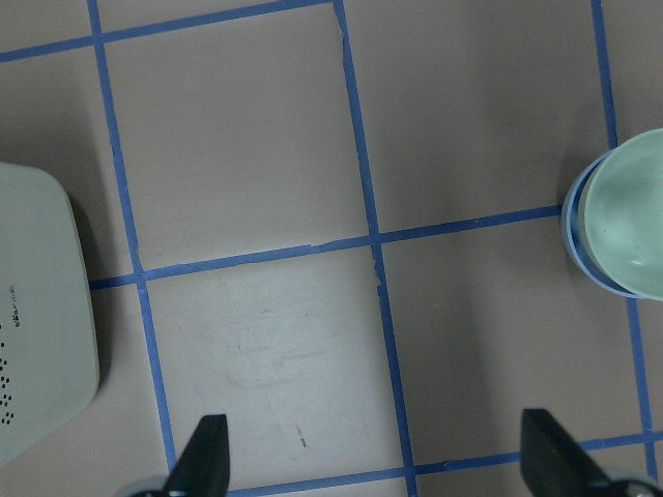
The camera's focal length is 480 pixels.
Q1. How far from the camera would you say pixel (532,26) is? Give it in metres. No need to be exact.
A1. Looks like 0.46m.

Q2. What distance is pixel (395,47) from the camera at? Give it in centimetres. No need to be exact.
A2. It's roughly 47cm from the lens.

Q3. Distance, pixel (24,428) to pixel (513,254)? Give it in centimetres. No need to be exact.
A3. I get 45cm.

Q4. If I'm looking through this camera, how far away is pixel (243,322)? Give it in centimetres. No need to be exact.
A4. The camera is 49cm from pixel (243,322).

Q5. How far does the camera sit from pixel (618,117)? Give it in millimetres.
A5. I'd say 463mm.

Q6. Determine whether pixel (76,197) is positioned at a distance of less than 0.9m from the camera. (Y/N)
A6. Y

